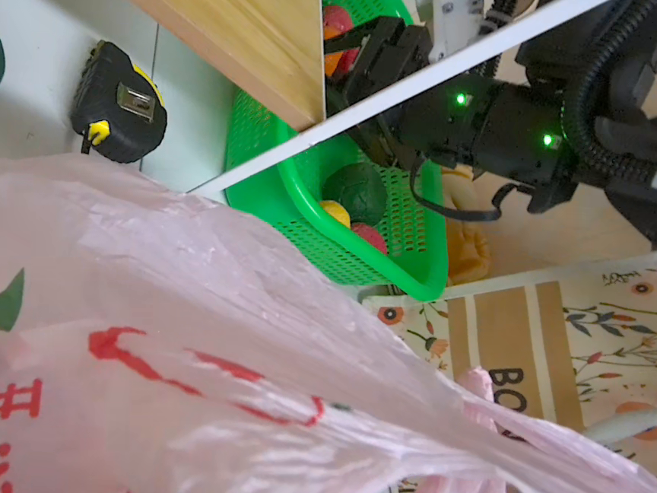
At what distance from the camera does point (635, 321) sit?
48.6cm

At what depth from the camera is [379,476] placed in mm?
110

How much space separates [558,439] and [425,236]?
0.442 m

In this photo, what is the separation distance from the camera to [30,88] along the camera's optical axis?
31.1 cm

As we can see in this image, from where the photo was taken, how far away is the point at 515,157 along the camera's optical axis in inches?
14.72

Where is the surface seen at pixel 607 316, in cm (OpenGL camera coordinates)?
(21.1, -5.3, -49.5)

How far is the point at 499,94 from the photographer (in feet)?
1.242

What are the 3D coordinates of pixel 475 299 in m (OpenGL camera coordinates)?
(0.131, -0.048, -0.553)

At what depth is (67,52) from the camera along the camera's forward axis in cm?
34.5

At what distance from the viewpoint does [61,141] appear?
32.1cm

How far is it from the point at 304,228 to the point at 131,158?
0.149 m

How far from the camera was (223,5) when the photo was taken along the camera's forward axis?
242mm

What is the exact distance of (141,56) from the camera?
1.349ft

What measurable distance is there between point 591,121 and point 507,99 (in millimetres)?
48

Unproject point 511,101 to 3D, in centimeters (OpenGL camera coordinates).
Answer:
(10.8, 8.6, -37.3)

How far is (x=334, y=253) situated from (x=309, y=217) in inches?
3.16
